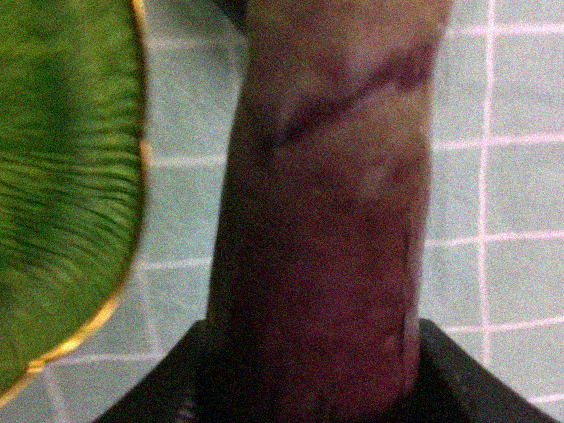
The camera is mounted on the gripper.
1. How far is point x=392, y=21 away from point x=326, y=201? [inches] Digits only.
1.1
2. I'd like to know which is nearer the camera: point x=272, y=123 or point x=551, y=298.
point x=272, y=123
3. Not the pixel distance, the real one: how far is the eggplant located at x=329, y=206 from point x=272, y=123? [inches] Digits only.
0.6
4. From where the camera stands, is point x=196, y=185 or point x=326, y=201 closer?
point x=326, y=201
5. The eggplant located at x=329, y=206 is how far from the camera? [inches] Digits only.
3.1
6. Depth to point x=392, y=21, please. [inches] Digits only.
3.0
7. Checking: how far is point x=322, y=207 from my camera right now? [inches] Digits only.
3.1
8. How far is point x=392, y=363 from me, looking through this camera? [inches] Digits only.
3.4
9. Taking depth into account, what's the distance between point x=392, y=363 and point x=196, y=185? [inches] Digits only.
4.7
